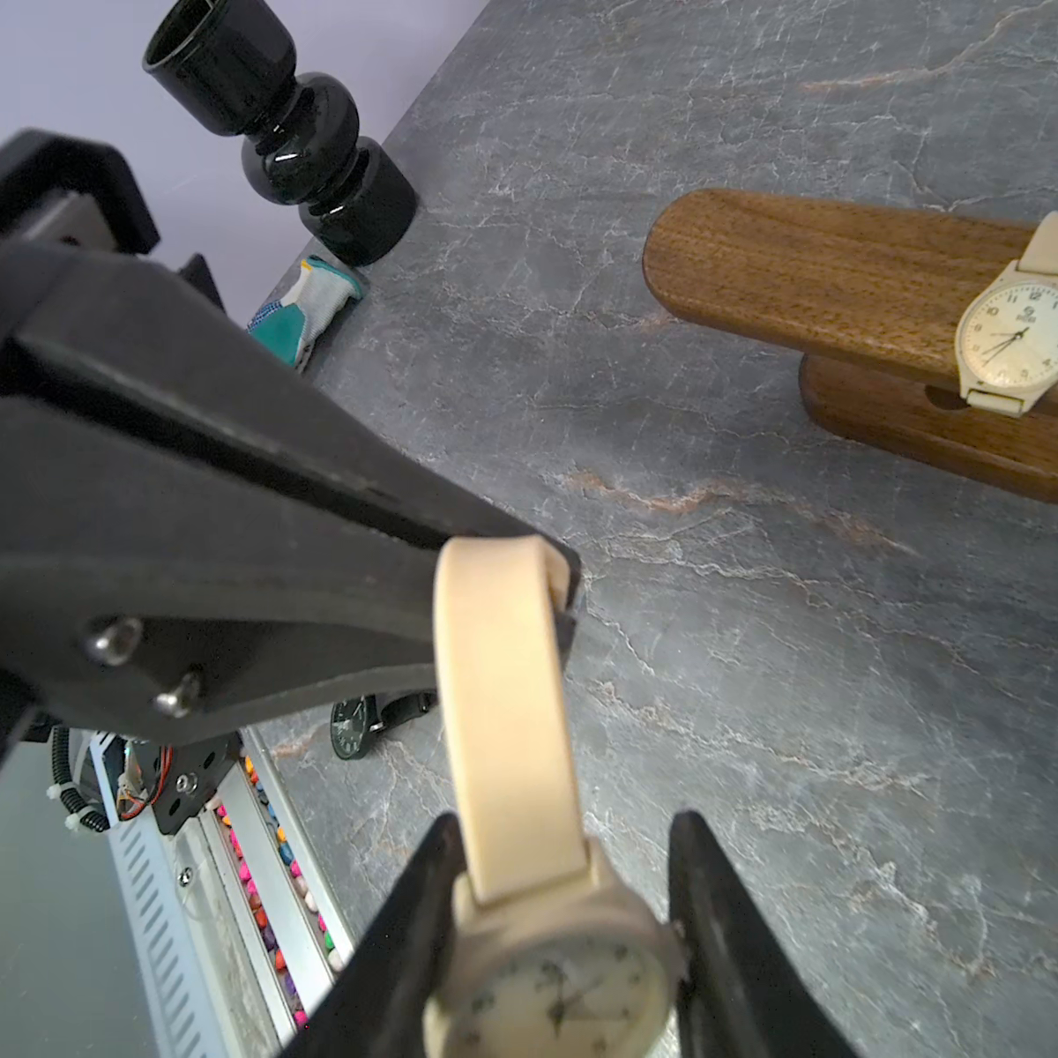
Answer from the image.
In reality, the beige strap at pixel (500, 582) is 1.4 centimetres wide.
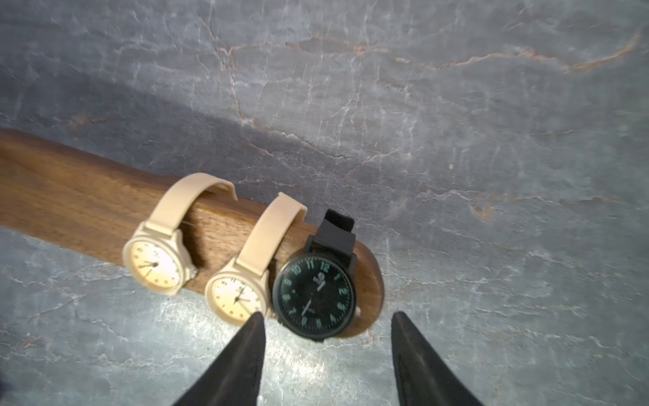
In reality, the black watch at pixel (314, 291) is 3.4 centimetres wide.
